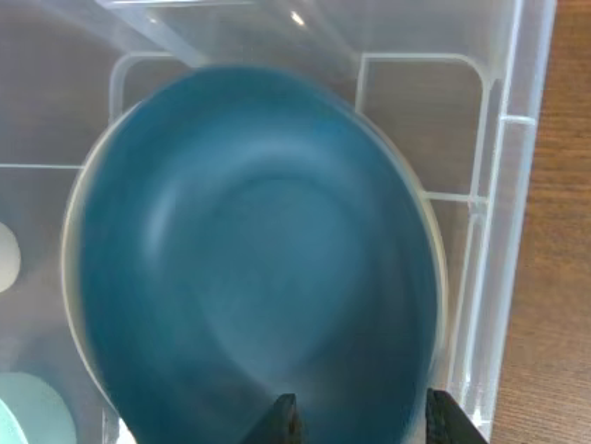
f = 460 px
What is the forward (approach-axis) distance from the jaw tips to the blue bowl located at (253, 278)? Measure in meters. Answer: Around 0.159m to go.
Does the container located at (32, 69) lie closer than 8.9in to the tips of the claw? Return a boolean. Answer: false
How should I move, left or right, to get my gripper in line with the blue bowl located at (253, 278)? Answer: That's left.
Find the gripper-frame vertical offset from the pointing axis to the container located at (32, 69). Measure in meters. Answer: It's 0.055m up.
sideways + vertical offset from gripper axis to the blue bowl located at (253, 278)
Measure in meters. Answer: Move the gripper 0.057m left and 0.052m down.
